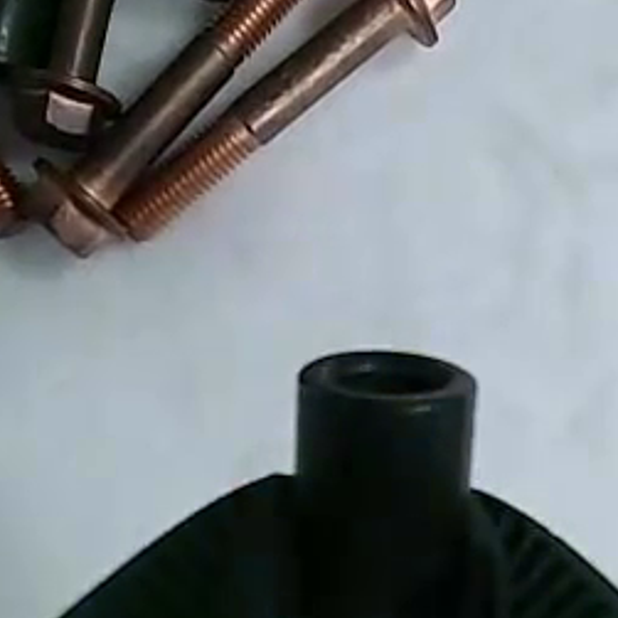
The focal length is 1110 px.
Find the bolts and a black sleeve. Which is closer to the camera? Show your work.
Bolts: at (220, 77), depth ~ 20.3 cm
Black sleeve: at (380, 481), depth ~ 12.4 cm
Comparison: 12.4 < 20.3
Closer to the camera: black sleeve
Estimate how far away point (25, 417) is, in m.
0.206
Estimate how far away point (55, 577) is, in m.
0.207
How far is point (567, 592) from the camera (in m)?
0.118
